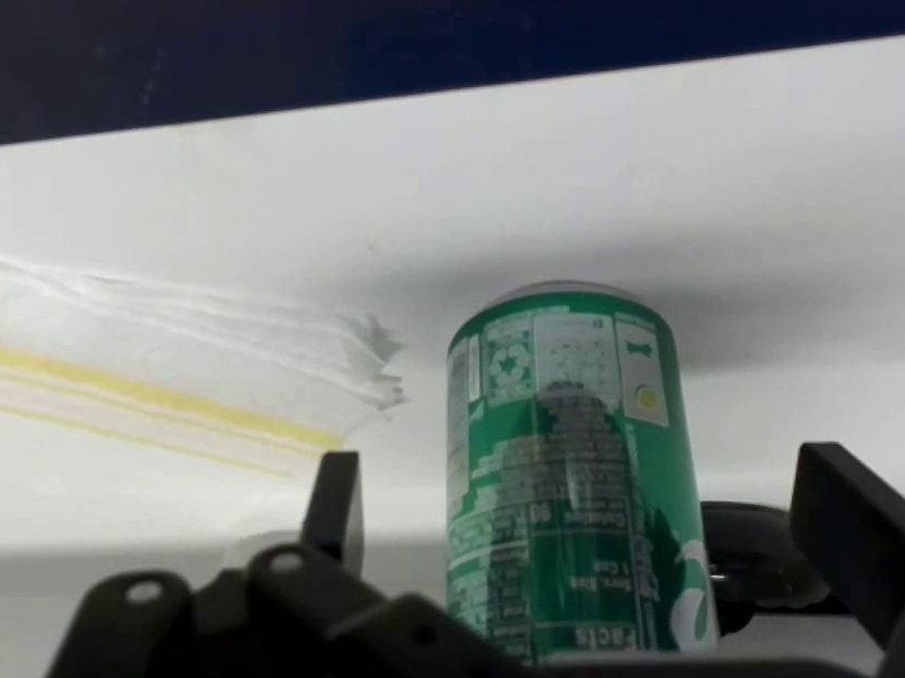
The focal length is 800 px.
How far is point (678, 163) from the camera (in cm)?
15.3
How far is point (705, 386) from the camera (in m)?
0.23
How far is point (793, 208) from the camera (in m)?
0.16
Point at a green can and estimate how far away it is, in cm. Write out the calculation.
Pixel: (567, 474)
Edges: (446, 479), (692, 462)
Apparent size = sqrt((692 - 446)^2 + (479 - 462)^2) = 247 px
Physical size: about 5.5 cm
Depth = focal length * physical size / apparent size = 800 * 5.5 / 247 = 17.8 cm
